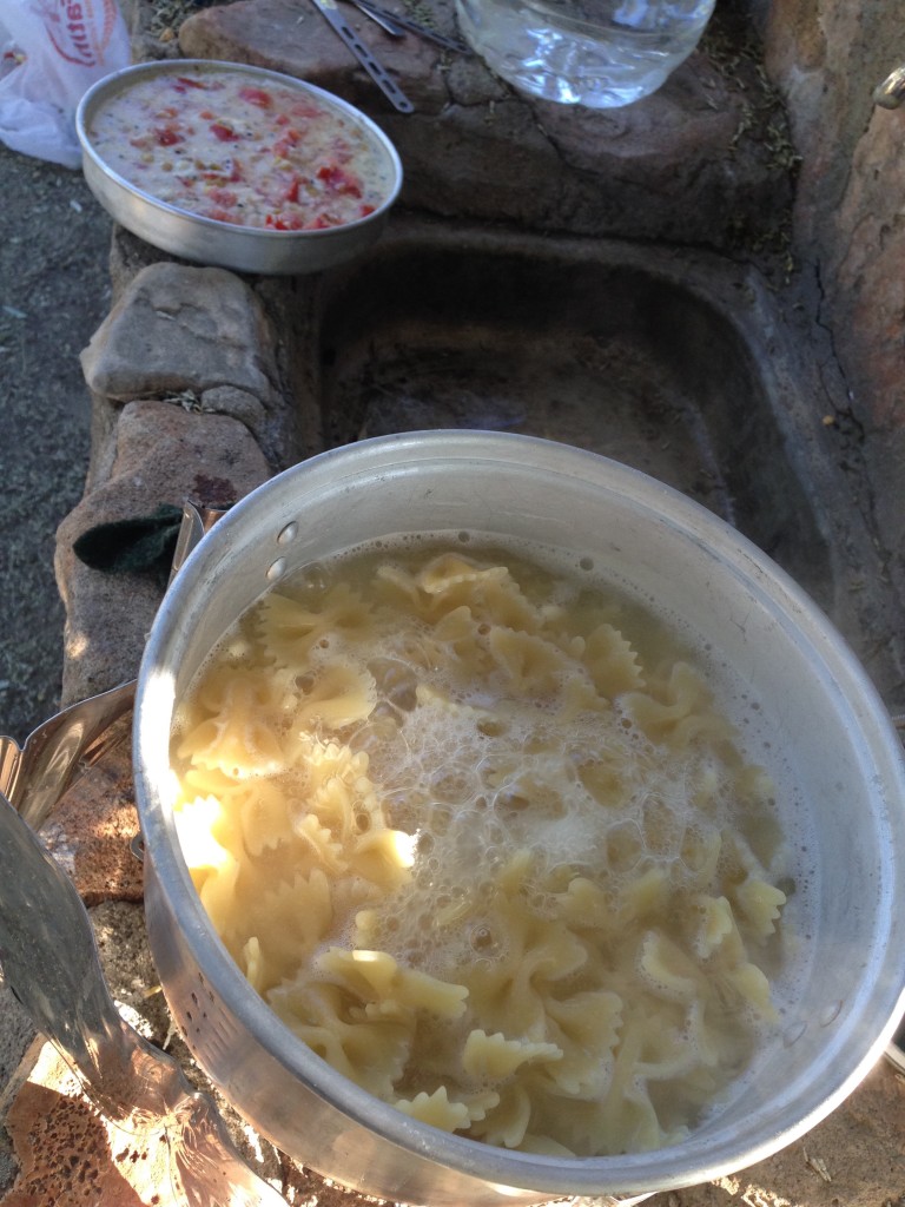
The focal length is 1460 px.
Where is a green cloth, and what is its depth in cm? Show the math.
Location: (133, 543)
Opposite edges: (77, 555), (178, 535)
Span in pixels = sqrt((178 - 77)**2 + (555 - 535)**2) = 103 px
Real span ~ 5.1 cm
Distance = focal length * real span / span in pixels = 1460 * 5.1 / 103 = 72.3 cm
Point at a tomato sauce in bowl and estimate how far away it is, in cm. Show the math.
Location: (243, 150)
Opposite edges: (91, 118), (392, 182)
Span in pixels = sqrt((392 - 91)**2 + (182 - 118)**2) = 308 px
Real span ~ 20.0 cm
Distance = focal length * real span / span in pixels = 1460 * 20.0 / 308 = 94.8 cm
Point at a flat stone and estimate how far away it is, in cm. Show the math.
Location: (133, 492)
Opposite edges: (63, 699), (200, 414)
Span in pixels = sqrt((200 - 63)**2 + (699 - 414)**2) = 316 px
Real span ~ 16.3 cm
Distance = focal length * real span / span in pixels = 1460 * 16.3 / 316 = 75.3 cm
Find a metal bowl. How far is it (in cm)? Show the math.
Location: (213, 231)
Opposite edges: (81, 144), (381, 231)
Span in pixels = sqrt((381 - 81)**2 + (231 - 144)**2) = 312 px
Real span ~ 18.7 cm
Distance = focal length * real span / span in pixels = 1460 * 18.7 / 312 = 87.5 cm
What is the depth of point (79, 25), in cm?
117.4
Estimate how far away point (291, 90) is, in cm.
99.2
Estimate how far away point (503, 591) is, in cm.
64.7
